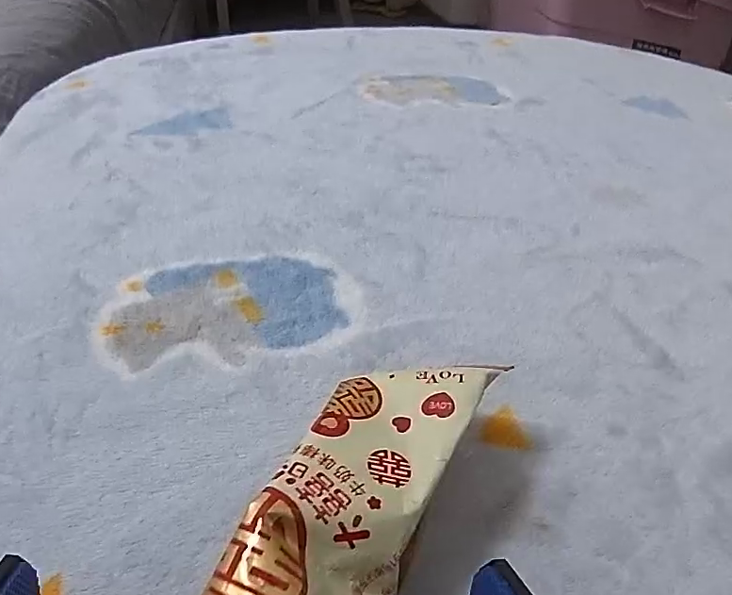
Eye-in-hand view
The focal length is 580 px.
Tell me how far into the scene the light blue rug at (538, 226) sits, measured from the camera.
Answer:
23.2 cm
How far off is the spot at pixel (582, 398) from whoever took this picture?
Answer:
16.9 cm
i need the depth for the spot at pixel (467, 525)
Answer:
13.8 cm
